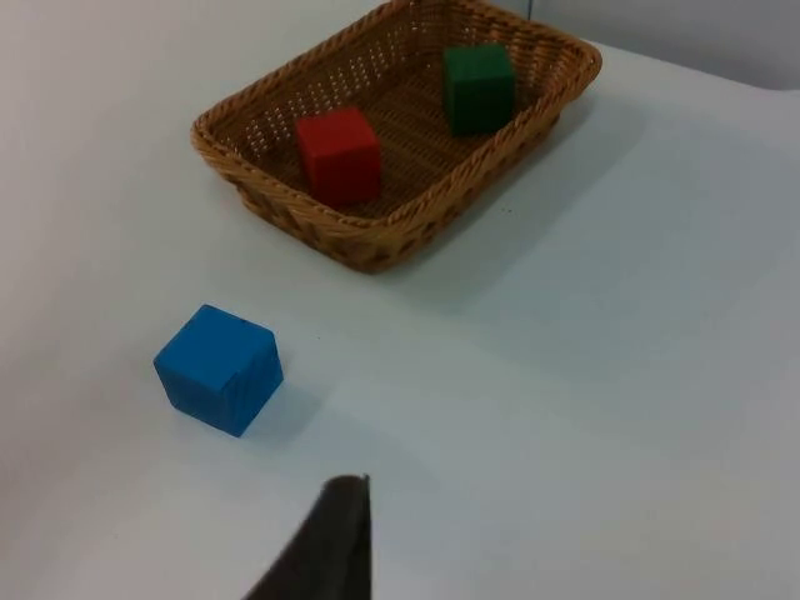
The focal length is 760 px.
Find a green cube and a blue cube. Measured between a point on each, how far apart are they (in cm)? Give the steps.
Green cube: at (479, 71), depth ≈ 58.6 cm
Blue cube: at (220, 371), depth ≈ 42.3 cm
Gap in the image plane ≈ 27.2 cm
Depth gap = 58.6 - 42.3 = 16.3 cm
Distance = sqrt(gap in the image plane^2 + depth gap^2) = sqrt(27.2^2 + 16.3^2) = 31.7 cm
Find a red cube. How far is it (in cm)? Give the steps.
Pixel: (340, 149)
Edge pixels: (331, 112), (352, 202)
Size in pixels = sqrt((352 - 331)^2 + (202 - 112)^2) = 92 px
Physical size ≈ 6.5 cm
Distance from the camera = focal length * physical size / size in pixels = 760 * 6.5 / 92 = 53.7 cm
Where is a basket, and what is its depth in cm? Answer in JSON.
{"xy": [379, 68], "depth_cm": 65.9}
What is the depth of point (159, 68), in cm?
71.3
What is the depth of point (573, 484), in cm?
42.8
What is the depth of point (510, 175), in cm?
60.5
